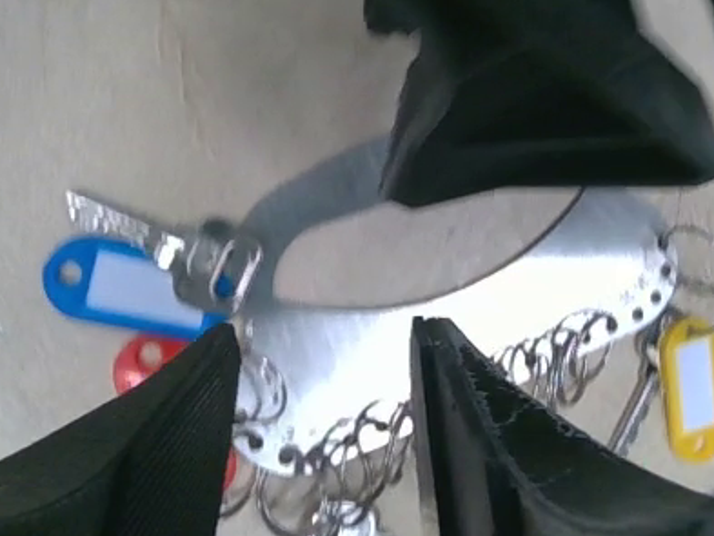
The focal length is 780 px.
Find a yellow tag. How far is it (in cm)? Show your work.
Location: (691, 387)
Endpoints: (685, 316), (703, 462)
Apparent size = sqrt((703 - 685)^2 + (462 - 316)^2) = 147 px
Physical size: about 5.1 cm
Depth = focal length * physical size / apparent size = 780 * 5.1 / 147 = 27.1 cm
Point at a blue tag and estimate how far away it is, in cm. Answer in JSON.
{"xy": [111, 287], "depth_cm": 20.4}
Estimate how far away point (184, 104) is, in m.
0.211
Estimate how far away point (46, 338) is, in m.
0.201
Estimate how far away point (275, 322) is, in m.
0.219
